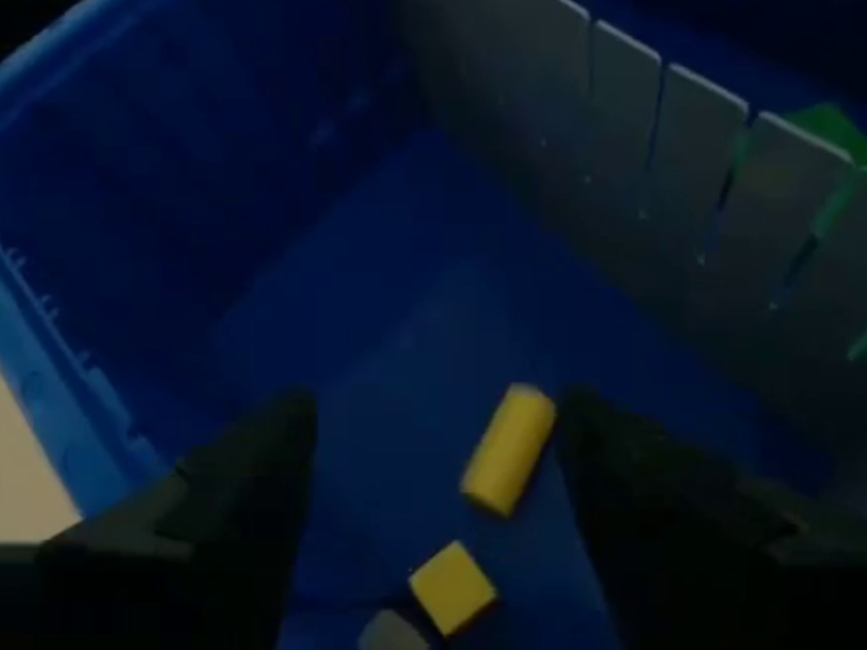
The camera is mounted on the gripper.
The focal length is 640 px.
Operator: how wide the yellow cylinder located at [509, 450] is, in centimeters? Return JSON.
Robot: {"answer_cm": 2.9}
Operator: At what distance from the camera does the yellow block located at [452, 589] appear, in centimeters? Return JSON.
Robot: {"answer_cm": 30.1}
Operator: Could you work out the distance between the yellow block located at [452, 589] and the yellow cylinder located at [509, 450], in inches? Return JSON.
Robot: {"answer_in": 2.9}
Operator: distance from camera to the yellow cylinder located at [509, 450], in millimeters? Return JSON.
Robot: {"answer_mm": 326}
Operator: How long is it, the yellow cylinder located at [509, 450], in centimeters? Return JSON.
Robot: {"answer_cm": 6.5}
